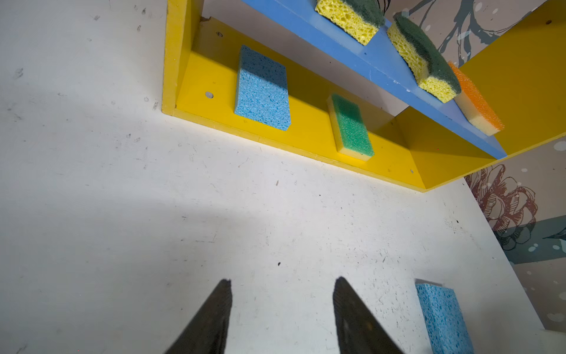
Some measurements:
Query: Would a robot be mistaken if it reported that the bright green foam sponge seen at (x=348, y=127) appears left of the blue sponge seen at (x=262, y=95) in the camera image?
Result: yes
Query: A person facing toward the camera: which side of the blue sponge seen at (x=262, y=95) is the bright green foam sponge seen at (x=348, y=127) on for them, right or left?
Result: left
